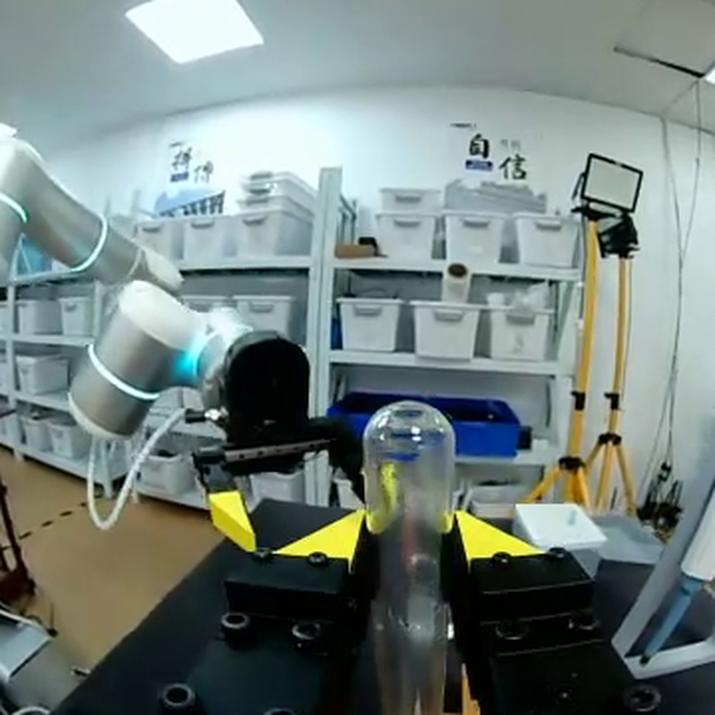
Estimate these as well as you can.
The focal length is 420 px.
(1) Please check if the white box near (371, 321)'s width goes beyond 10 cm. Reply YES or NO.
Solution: YES
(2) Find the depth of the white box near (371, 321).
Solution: around 186 cm
